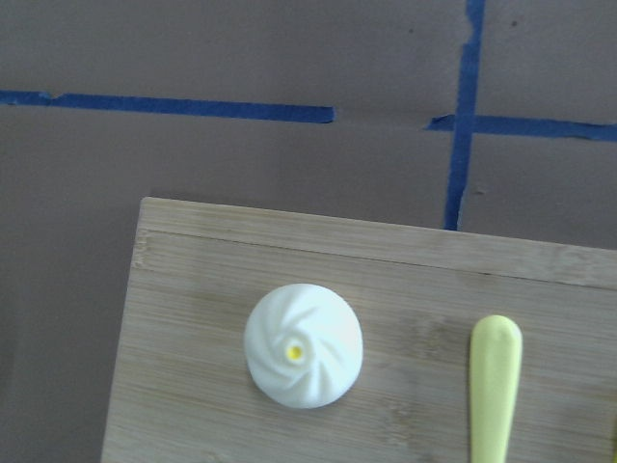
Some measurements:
Depth check: which is nearer the camera, the point at column 603, row 322 or the point at column 187, row 37?
The point at column 603, row 322
Along the viewing direction, how far away is the point at column 96, row 143 (inches)? No need to be exact.
Roughly 11 in
Looking at this photo, what's the depth of the point at column 599, row 385 (inches)? No need to be exact.
Roughly 8 in
